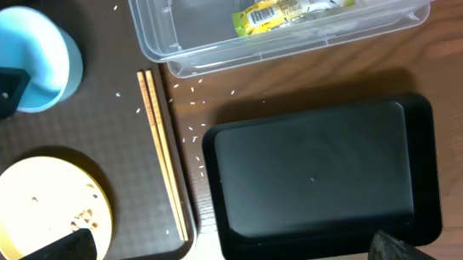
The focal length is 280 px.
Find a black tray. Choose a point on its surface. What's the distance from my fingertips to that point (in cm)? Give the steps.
Where the fingertips would meet: at (227, 254), depth ~ 9.5 cm
Black tray: at (323, 176), depth ~ 36.8 cm
Forward = object depth - fingertip depth = 36.8 - 9.5 = 27.3 cm
Right of the fingertips ~ 12.6 cm
Down from the fingertips ~ -0.3 cm
Total distance = sqrt(forward**2 + right**2 + down**2) = sqrt(27.3**2 + 12.6**2 + (-0.3)**2) = 30.1 cm
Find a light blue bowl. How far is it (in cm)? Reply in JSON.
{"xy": [24, 43], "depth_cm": 36.7}
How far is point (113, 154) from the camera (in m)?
0.390
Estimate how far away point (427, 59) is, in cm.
34.2
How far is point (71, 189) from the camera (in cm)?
39.5
